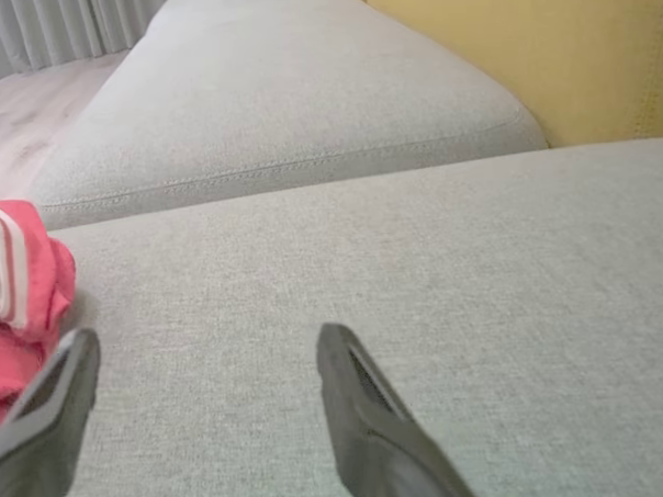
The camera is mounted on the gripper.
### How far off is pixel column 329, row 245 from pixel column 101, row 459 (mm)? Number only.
166

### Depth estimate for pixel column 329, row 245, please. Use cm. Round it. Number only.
30

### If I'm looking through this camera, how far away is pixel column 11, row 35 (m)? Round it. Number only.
3.19

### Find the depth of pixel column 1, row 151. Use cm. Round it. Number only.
184

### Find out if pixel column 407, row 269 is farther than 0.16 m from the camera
Yes

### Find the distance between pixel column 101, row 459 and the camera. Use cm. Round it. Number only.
17

